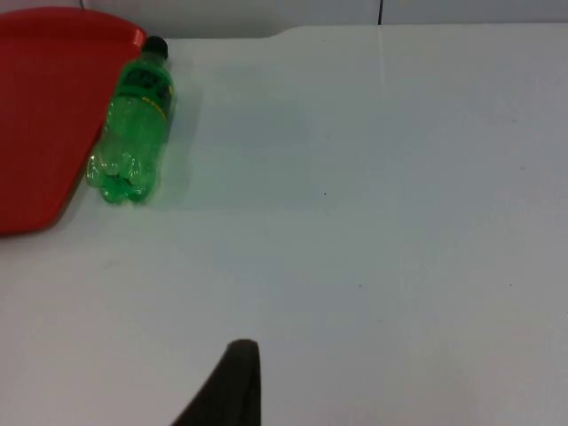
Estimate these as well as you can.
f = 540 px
(1) To pick up the green bottle at pixel 125,157, how wide is it across? Give it in centimetres. Roughly is fine.
Solution: Best guess: 6 centimeters.
